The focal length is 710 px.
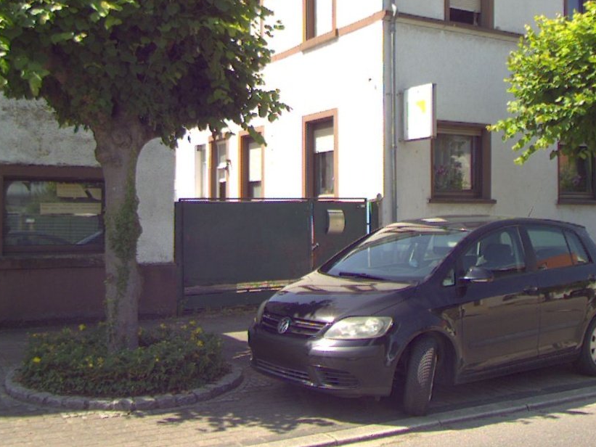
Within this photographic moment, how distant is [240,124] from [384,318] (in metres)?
3.05

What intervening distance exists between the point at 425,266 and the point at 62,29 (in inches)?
149

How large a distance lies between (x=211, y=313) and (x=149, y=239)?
1.40 metres

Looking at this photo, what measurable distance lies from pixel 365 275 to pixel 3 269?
5386 millimetres

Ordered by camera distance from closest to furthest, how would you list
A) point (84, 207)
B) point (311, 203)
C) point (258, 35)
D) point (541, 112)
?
point (258, 35), point (84, 207), point (541, 112), point (311, 203)

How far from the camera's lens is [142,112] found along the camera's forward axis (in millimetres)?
6824

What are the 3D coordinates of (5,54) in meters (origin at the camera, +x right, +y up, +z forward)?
(-2.47, 1.37, 5.82)

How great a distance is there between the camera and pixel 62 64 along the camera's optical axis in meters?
6.61

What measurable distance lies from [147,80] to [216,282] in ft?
16.7

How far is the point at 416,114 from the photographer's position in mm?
12509

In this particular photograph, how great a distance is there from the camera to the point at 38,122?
31.3 ft

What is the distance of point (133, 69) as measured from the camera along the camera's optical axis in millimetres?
6676

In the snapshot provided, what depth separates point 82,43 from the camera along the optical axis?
6.40m

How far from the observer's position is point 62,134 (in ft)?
32.0

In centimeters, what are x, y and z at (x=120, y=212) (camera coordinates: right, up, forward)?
(-174, 11, 688)

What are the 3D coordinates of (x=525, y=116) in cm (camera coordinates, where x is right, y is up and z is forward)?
(366, 167, 1187)

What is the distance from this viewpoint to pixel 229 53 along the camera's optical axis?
753cm

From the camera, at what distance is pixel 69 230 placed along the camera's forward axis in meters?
10.1

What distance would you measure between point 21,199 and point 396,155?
6.59 metres

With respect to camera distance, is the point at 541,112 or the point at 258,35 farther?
the point at 541,112

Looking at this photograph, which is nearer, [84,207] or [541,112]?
[84,207]

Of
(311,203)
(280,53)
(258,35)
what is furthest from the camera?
(280,53)

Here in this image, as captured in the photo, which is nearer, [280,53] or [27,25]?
[27,25]
